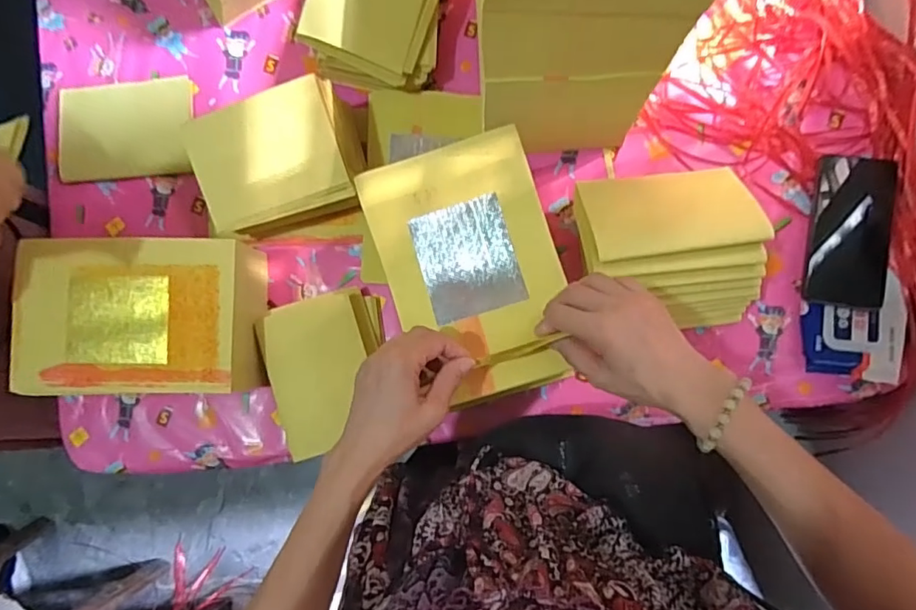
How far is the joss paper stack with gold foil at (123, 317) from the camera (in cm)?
59.0
